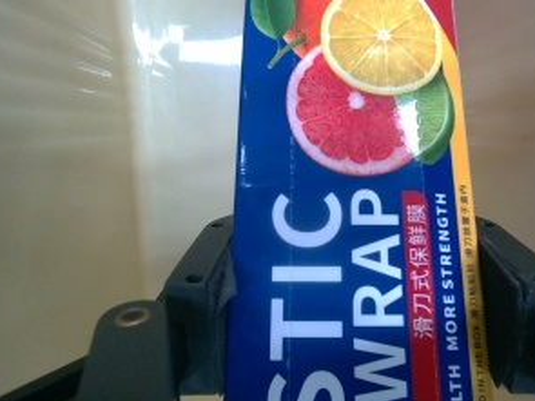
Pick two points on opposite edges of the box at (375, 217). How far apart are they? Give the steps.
Real size ≈ 5.2 cm
Endpoints: (234, 217), (476, 217)
Apparent size = 476 − 234 = 242 px
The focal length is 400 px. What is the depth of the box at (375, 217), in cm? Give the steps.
Distance from the camera = focal length × real size / apparent size = 400 × 5.2 / 242 = 8.6 cm
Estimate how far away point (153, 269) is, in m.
0.22
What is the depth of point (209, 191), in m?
0.21
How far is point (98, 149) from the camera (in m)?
0.17
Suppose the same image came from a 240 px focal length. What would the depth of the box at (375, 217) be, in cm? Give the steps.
Distance from the camera = focal length × real size / apparent size = 240 × 5.2 / 242 = 5.2 cm
